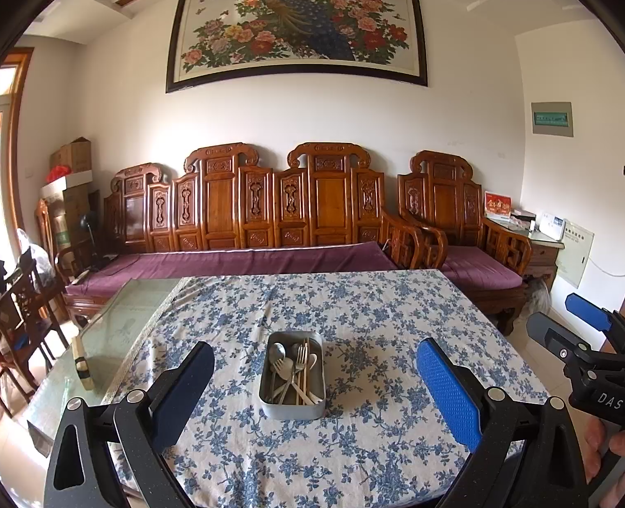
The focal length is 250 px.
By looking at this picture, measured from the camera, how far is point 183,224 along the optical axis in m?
1.53

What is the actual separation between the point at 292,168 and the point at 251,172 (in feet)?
0.85

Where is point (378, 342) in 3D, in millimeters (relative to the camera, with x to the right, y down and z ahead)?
(167, 223, 598)

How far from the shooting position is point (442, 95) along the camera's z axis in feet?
4.52

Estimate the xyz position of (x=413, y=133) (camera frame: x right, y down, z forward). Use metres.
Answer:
(0.678, -0.833, 1.491)

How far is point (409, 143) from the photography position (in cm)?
151.6

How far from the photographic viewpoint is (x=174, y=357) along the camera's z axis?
1.747 feet

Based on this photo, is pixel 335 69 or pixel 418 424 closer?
pixel 418 424

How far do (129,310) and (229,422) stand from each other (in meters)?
0.60

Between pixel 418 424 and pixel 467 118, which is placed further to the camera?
pixel 467 118

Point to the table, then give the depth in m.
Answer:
[124,320], 0.651 m

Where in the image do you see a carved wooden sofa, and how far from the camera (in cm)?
[275, 209], 154.3 cm

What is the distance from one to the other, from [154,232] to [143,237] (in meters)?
0.11

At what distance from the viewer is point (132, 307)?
719mm

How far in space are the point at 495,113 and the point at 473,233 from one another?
105.3 cm

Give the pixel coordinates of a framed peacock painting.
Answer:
(296, 37)

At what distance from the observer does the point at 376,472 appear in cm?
28.4

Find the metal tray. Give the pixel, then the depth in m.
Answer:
(293,410), 0.379 m

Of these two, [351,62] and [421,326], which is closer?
[421,326]

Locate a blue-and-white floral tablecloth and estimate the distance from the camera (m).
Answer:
(357, 443), 0.342 m

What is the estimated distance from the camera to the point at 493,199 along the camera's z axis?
1551mm

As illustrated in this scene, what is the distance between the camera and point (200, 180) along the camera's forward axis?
1499 millimetres
